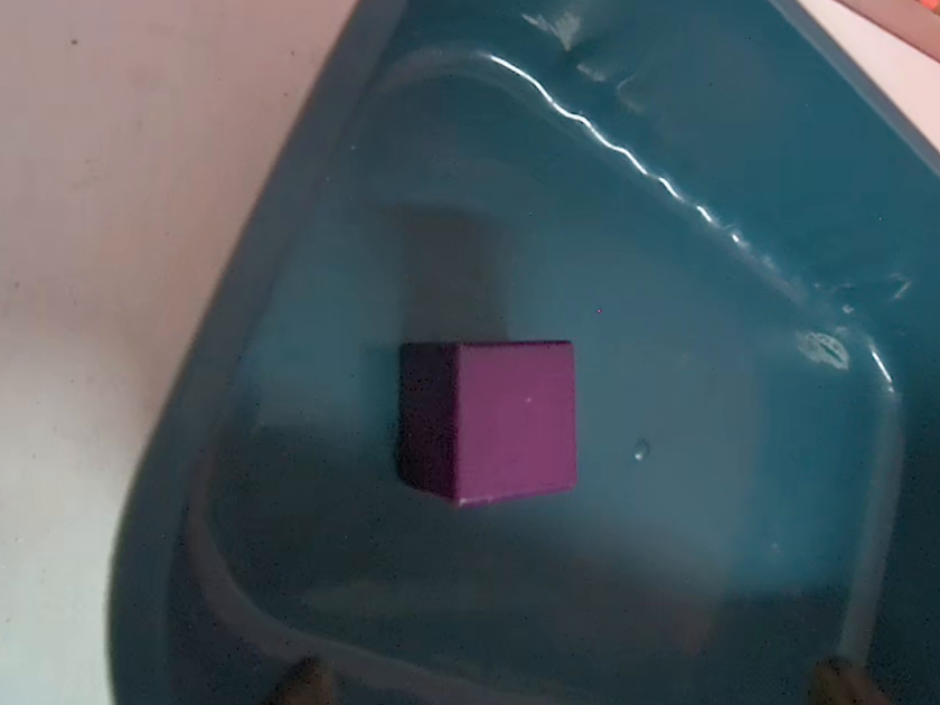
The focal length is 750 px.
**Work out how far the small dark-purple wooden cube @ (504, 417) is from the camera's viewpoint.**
153 mm.

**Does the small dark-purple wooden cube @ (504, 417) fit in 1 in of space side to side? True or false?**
False.

